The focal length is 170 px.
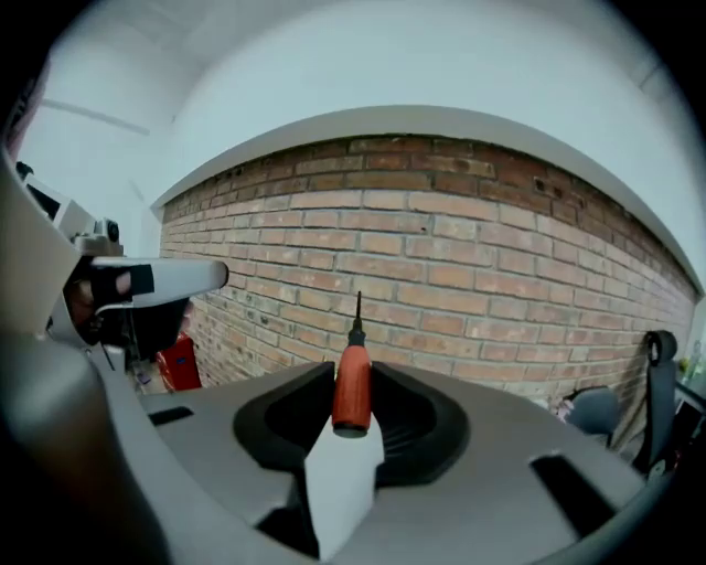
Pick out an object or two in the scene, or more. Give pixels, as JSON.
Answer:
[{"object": "screwdriver", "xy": [351, 380]}]

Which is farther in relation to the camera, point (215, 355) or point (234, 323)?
point (215, 355)

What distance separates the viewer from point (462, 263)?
0.357m

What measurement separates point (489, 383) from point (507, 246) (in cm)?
36.8

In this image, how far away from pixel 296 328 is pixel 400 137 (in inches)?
25.28

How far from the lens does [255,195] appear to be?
523 millimetres

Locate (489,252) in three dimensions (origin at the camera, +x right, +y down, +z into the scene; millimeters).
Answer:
(324, -68, 336)

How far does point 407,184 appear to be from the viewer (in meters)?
0.380

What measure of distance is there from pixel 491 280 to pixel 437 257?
14.9 cm

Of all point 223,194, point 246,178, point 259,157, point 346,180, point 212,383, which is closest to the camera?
point 346,180

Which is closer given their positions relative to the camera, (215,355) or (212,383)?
(215,355)

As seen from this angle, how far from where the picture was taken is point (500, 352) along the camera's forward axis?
33.4 cm

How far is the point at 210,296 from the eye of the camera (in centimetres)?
63.9

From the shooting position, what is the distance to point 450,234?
14.21 inches

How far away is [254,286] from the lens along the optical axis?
21.30 inches

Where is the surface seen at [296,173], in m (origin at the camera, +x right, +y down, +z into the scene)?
(-0.189, -0.344, 0.468)

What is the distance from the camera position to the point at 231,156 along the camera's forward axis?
1.380 feet

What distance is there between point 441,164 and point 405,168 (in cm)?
9.6
